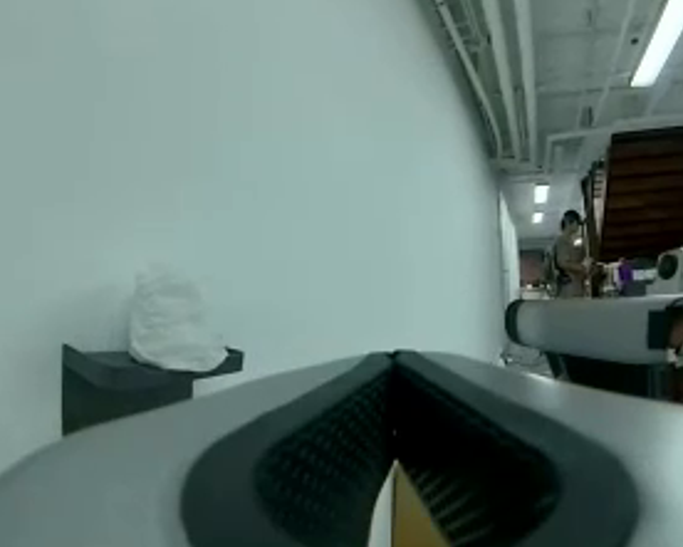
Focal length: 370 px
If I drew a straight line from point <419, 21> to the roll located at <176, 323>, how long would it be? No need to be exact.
approximately 1.7 m
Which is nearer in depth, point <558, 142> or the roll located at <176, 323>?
the roll located at <176, 323>
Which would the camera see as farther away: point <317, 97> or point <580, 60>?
point <580, 60>
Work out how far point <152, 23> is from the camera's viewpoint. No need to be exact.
approximately 0.4 m
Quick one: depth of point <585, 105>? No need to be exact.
approximately 2.8 m
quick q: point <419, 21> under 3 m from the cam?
yep
